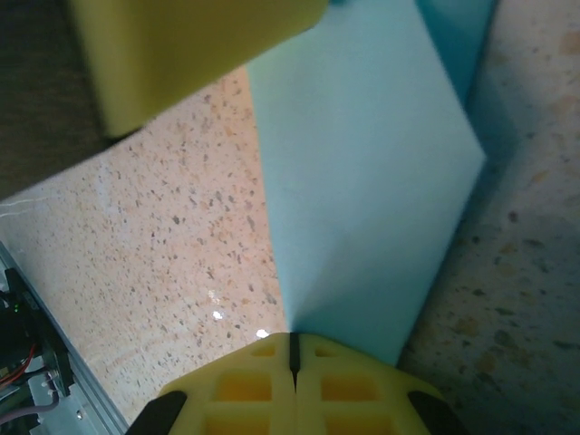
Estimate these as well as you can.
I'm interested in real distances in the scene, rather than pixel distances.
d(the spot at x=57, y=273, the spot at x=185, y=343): 20.4 centimeters
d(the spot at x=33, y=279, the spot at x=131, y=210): 32.1 centimeters
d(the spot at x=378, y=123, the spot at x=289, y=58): 2.5 centimeters
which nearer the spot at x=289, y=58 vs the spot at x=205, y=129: the spot at x=289, y=58
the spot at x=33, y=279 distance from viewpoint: 38.4 centimeters
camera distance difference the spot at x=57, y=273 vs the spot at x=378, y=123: 22.7 centimeters
